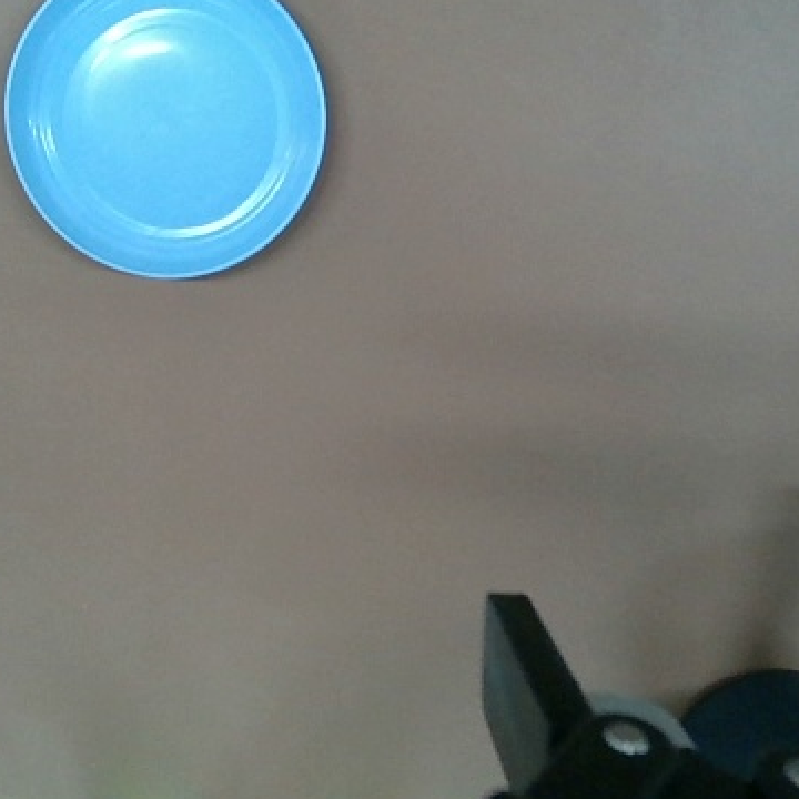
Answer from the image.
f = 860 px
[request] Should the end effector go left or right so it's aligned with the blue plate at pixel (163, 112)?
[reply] From the hand's current position, the blue plate at pixel (163, 112) is to the left.
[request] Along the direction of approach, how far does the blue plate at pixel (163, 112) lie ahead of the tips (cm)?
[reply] Moving straight along its axis, the tool tip reaches the level of the blue plate at pixel (163, 112) after 40.5 centimetres.
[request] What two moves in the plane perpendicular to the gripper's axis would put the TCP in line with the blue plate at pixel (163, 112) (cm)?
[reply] Aligning the claw with the blue plate at pixel (163, 112) in the gripper's own frame takes 7.1 centimetres left and 13.5 centimetres up.
